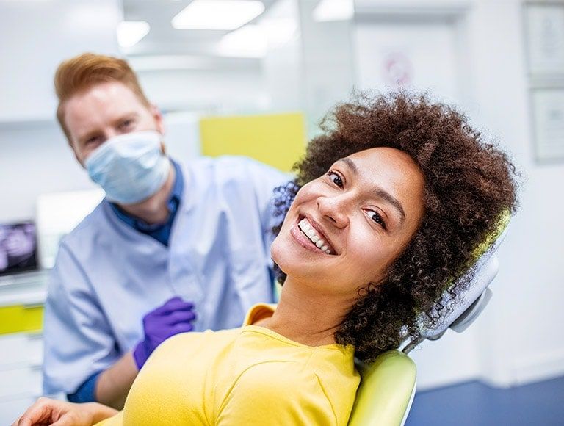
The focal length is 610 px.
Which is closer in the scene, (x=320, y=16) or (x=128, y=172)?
(x=128, y=172)

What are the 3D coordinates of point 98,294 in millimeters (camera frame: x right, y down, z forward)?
(-438, 196, 1469)

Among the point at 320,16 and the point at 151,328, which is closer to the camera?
the point at 151,328

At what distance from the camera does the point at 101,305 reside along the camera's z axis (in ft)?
4.83

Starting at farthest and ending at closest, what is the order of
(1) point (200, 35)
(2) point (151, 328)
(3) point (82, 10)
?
(1) point (200, 35) > (3) point (82, 10) > (2) point (151, 328)

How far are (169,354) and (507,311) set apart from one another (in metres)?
2.86

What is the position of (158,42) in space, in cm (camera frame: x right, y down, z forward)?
(-61, -84, 304)

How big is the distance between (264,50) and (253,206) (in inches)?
76.3

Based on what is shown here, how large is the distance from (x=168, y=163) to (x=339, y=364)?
824 mm

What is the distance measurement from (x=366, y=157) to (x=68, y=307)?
2.71 ft

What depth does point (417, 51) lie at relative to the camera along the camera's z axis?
139 inches

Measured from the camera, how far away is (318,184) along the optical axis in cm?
109

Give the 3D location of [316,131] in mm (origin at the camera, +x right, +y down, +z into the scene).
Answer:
(176, -421, 3160)

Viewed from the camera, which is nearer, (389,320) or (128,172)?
(389,320)

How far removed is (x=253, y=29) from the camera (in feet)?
10.9

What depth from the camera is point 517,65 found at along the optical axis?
350cm

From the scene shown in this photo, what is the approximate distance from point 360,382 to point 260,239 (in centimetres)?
59

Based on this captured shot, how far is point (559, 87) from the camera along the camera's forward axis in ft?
12.0

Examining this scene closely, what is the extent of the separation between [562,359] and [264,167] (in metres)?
2.78

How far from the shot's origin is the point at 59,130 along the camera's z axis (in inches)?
117

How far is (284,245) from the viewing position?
3.37 ft

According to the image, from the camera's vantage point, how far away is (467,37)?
3.46m

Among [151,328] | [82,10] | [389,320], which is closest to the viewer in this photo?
[389,320]
